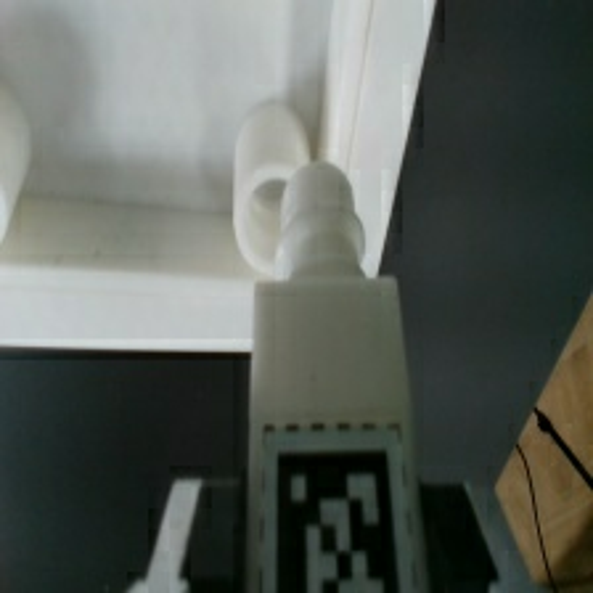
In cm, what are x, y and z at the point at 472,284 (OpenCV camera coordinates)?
(9.5, -0.2, 23.2)

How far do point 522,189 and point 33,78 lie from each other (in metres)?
0.215

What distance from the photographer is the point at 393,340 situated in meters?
0.078

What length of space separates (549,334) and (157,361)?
0.764ft

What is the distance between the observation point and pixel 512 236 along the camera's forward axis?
22.0 centimetres

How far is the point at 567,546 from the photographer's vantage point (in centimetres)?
220.3

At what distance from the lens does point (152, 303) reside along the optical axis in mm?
170

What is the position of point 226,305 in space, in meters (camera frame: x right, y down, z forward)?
(-0.031, 0.003, 0.176)

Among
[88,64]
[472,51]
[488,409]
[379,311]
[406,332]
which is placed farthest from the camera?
[488,409]

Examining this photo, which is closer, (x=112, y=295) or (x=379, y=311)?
(x=379, y=311)

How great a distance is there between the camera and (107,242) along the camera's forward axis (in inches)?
6.64

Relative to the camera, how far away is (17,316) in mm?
169

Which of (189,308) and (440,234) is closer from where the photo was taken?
(189,308)

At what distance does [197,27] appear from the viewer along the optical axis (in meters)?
0.152

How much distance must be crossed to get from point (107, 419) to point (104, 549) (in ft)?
0.306

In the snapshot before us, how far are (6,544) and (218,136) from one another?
25.0 cm

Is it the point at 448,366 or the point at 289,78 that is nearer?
the point at 289,78

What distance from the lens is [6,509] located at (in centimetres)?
27.4

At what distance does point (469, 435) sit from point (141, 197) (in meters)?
0.235

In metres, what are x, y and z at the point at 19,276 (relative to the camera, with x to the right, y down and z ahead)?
(-0.108, -0.003, 0.161)

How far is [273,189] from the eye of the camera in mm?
174

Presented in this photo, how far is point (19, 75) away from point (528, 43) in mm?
198

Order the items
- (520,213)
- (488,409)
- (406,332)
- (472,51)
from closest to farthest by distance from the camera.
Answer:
(472,51)
(520,213)
(406,332)
(488,409)
